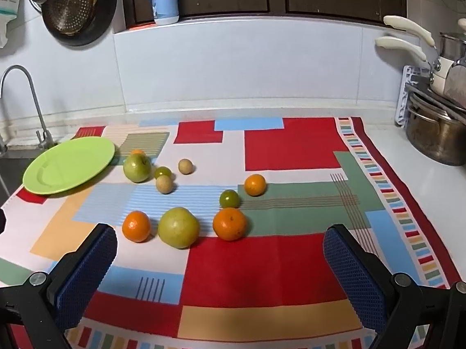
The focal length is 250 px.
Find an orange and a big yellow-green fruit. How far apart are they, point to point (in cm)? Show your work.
Orange: pixel (228, 224), depth ≈ 29.0 cm
Big yellow-green fruit: pixel (178, 229), depth ≈ 27.5 cm
Offset in the image plane ≈ 5.7 cm
Depth offset = 29.0 - 27.5 = 1.5 cm
Straight-line distance = √(offset in the image plane² + depth offset²) = √(5.7² + 1.5²) = 5.9 cm
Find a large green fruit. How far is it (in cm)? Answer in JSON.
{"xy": [137, 166], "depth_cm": 40.2}
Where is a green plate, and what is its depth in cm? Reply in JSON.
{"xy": [71, 163], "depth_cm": 48.3}
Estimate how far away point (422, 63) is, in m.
0.47
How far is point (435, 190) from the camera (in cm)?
33.2
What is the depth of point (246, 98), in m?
0.59
